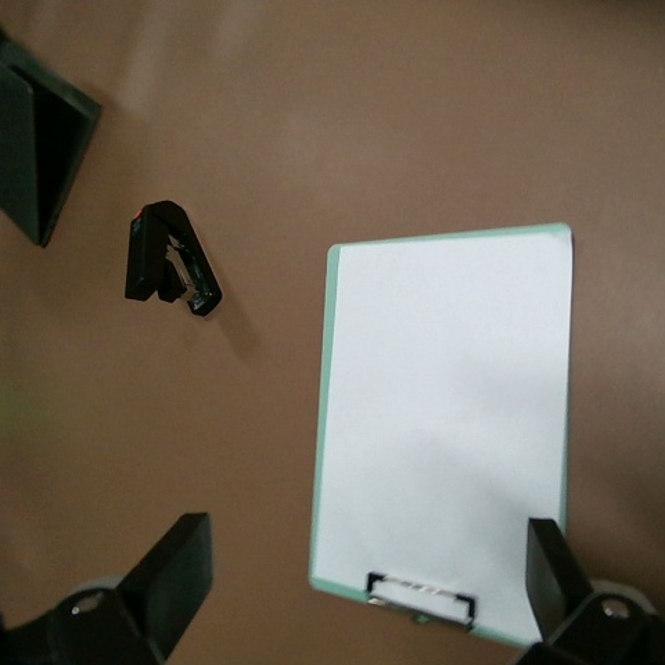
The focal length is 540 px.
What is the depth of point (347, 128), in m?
0.503
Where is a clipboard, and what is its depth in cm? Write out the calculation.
Position in the image: (441, 432)
Opposite edges: (433, 618), (454, 234)
Span in the image = √((454 − 433)² + (618 − 234)²) = 385 px
Actual span ≈ 30.1 cm
Depth = focal length × actual span / span in the image = 540 × 30.1 / 385 = 42.2 cm
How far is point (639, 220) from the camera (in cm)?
37.2
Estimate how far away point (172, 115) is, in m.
0.631
